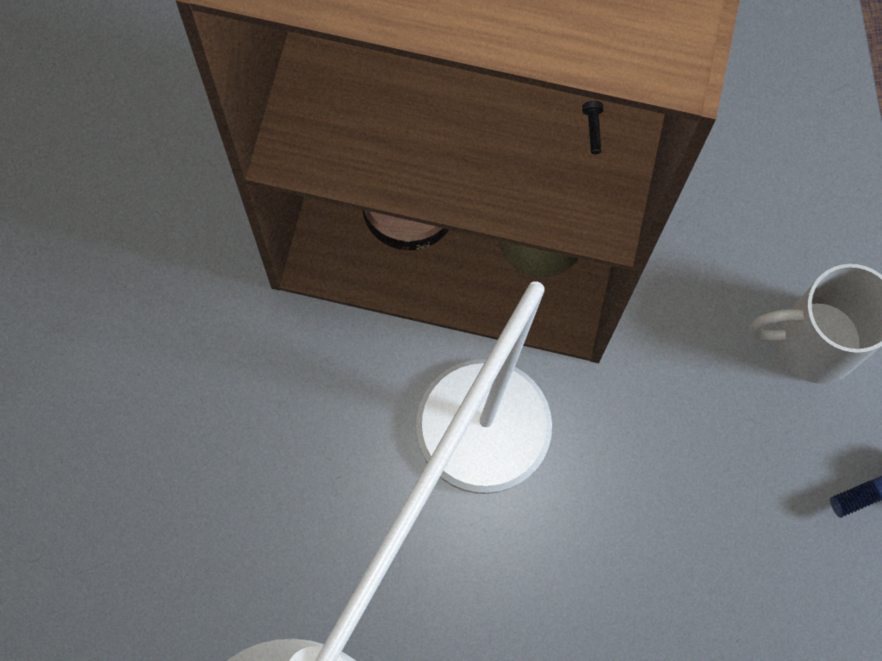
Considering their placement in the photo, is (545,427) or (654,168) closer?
(654,168)

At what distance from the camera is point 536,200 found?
1054mm

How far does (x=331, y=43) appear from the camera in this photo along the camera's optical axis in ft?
3.558

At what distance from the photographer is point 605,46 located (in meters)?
0.798

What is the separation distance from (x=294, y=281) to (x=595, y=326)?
270mm

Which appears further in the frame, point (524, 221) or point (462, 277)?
point (462, 277)

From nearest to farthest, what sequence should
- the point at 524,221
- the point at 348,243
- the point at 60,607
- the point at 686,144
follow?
1. the point at 686,144
2. the point at 524,221
3. the point at 60,607
4. the point at 348,243

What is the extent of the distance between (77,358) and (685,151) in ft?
2.175

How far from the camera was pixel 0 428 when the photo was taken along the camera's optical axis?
1.281 m

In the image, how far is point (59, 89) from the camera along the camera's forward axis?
136.6cm

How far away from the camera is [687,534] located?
1.264m

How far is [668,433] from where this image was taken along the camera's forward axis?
4.224ft

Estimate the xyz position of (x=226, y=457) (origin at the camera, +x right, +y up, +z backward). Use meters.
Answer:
(-0.186, -0.110, -1.276)

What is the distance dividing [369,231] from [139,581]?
365 millimetres

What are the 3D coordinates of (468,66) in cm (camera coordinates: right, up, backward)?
(1.5, 14.3, -79.6)

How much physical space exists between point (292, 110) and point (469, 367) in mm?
315

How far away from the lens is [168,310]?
1.311 metres

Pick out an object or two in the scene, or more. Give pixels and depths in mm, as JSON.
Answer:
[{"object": "bolt", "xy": [593, 124], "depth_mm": 1059}]
